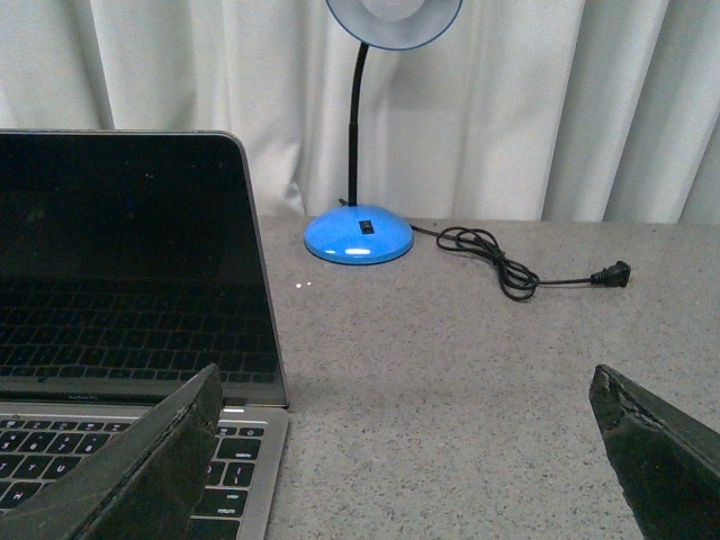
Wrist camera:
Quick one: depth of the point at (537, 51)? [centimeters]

54.6 cm

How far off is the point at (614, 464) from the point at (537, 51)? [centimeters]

57.8 cm

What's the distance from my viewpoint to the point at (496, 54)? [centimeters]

55.7 cm

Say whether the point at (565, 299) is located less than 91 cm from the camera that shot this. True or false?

true

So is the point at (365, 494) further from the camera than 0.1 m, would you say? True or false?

true

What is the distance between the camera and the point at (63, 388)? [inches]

13.0 in

